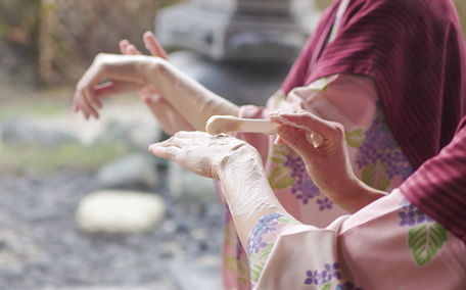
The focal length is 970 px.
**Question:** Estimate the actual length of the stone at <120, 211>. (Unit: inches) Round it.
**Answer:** About 13 in.

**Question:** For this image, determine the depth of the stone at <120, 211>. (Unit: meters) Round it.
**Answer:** About 3.68 m.

